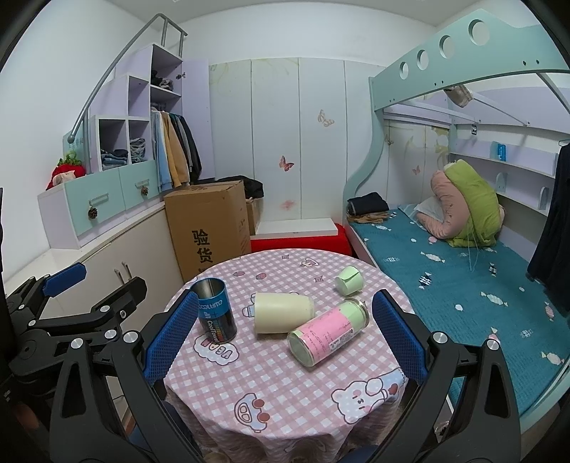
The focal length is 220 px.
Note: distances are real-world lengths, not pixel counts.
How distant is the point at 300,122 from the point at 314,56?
2.129 feet

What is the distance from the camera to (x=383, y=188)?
72.30 inches

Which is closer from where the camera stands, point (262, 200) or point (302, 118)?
point (302, 118)

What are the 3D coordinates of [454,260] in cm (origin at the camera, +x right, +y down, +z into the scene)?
(101.8, 18.5, 101.8)

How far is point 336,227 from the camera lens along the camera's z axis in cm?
187.0

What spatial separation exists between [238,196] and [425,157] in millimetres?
1736

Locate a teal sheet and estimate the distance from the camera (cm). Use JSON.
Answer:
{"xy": [456, 271], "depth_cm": 91.7}

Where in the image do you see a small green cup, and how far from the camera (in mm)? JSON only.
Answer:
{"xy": [349, 280], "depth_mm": 450}

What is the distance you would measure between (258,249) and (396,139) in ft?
5.053

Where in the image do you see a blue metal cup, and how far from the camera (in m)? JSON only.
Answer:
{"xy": [216, 309], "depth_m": 0.327}

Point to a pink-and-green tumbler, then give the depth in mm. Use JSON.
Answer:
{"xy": [330, 331], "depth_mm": 305}

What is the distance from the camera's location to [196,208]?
1.171 meters

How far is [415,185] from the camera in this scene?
1.807 meters

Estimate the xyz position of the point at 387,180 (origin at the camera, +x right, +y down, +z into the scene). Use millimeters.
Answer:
(922, -446, 1805)

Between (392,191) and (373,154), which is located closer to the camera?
(373,154)

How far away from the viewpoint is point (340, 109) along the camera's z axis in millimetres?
1607

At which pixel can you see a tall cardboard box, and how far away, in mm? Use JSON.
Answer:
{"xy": [210, 228], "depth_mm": 1219}

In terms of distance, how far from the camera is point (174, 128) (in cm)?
133.0

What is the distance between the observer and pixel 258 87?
1547mm

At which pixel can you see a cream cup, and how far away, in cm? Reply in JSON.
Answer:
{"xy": [281, 312], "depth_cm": 35.5}

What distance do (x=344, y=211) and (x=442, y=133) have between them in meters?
1.331

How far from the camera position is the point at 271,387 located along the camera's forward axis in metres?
0.269

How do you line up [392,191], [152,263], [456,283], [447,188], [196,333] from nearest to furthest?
1. [196,333]
2. [456,283]
3. [152,263]
4. [447,188]
5. [392,191]
